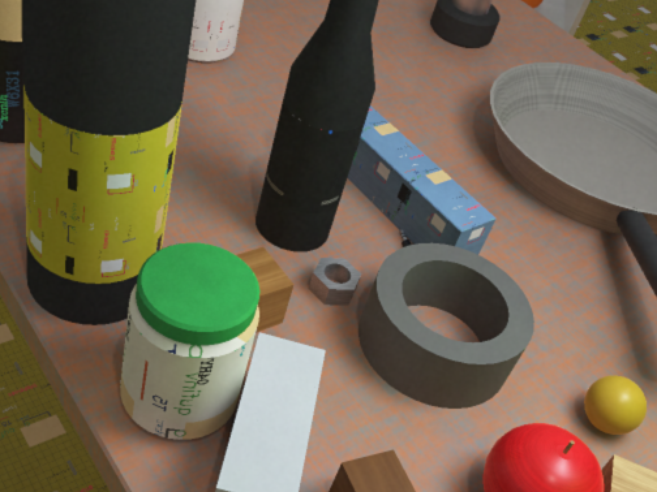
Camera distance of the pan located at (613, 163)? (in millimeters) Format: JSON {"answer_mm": 841}
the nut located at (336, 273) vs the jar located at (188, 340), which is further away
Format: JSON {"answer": "nut"}
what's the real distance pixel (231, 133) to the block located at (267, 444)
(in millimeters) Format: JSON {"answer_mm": 353}
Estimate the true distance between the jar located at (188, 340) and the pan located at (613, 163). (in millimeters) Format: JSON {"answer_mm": 555}
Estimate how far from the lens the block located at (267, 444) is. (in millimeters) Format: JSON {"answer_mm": 456}
